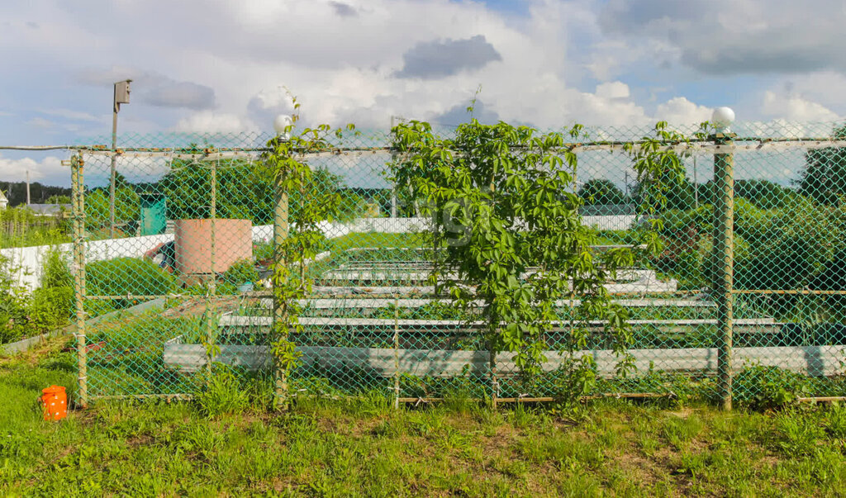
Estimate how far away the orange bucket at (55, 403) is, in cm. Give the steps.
Opposite edges: (54, 384), (54, 420)
True size ≈ 26.4 cm
Size in the image = 420 - 384 = 36 px
Focal length ≈ 530 px
Distance = focal length × true size / size in the image = 530 × 26.4 / 36 = 388.7 cm
